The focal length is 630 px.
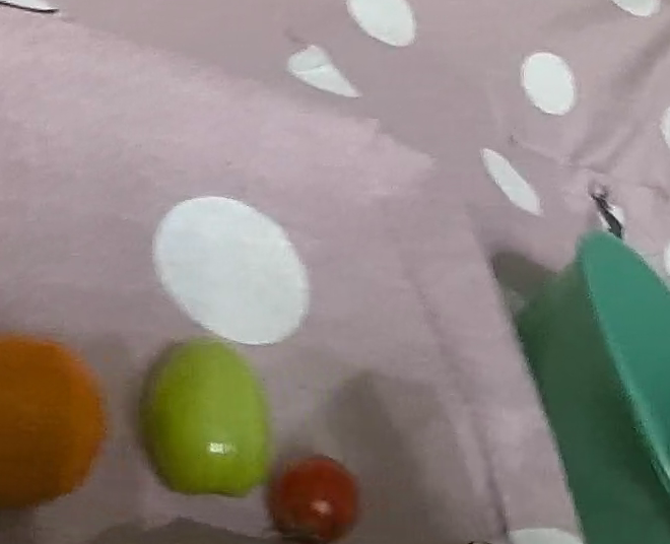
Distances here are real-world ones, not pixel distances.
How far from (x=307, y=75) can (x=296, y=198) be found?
0.111 meters

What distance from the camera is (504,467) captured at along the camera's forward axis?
0.243 meters

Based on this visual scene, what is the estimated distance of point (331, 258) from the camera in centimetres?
28.5

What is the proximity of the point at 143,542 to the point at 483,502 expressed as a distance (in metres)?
0.138

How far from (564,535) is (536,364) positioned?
3.27 inches

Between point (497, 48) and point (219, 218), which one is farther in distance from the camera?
point (497, 48)

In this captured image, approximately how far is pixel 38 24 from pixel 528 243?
0.355 meters

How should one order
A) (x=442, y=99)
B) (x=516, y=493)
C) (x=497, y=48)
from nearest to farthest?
(x=516, y=493) < (x=442, y=99) < (x=497, y=48)

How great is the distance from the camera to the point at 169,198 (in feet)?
0.816

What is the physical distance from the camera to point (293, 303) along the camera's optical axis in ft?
0.840

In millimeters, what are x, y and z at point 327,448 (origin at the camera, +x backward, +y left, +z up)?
(-219, 2, -63)

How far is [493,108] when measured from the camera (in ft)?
1.904

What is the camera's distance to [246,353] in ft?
0.739

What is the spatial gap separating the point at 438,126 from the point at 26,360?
40.7 centimetres

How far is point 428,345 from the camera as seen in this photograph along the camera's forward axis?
0.898ft

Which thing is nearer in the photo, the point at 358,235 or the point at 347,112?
the point at 358,235

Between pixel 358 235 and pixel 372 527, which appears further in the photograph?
pixel 358 235

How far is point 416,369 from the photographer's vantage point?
0.863 ft

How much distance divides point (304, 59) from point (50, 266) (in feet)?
0.793

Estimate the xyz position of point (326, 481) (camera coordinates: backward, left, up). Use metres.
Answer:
(-0.183, 0.002, -0.064)

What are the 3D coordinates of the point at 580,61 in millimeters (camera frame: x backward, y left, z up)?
(-630, -271, 246)

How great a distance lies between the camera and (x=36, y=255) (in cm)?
19.5

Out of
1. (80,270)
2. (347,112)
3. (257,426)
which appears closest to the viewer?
(257,426)
